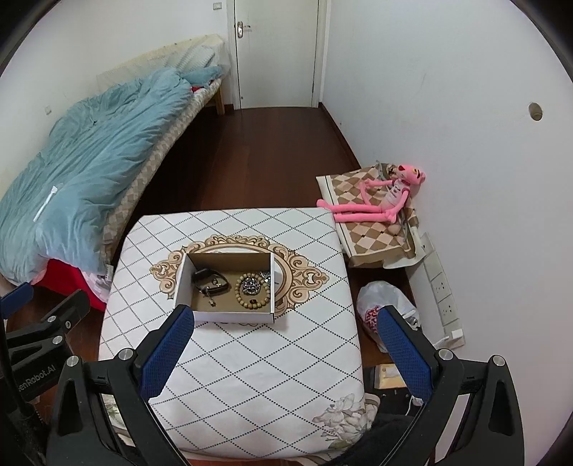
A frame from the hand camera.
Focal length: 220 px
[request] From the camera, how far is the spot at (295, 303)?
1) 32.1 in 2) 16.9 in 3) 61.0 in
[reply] 2
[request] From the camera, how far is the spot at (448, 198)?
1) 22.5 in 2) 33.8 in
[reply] 1
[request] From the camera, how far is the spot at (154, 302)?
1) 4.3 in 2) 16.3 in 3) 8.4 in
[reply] 2
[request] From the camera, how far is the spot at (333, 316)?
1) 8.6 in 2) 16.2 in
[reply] 2
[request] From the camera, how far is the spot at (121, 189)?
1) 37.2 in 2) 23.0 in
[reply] 2
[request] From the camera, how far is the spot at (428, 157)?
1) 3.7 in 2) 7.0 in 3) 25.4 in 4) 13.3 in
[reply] 3
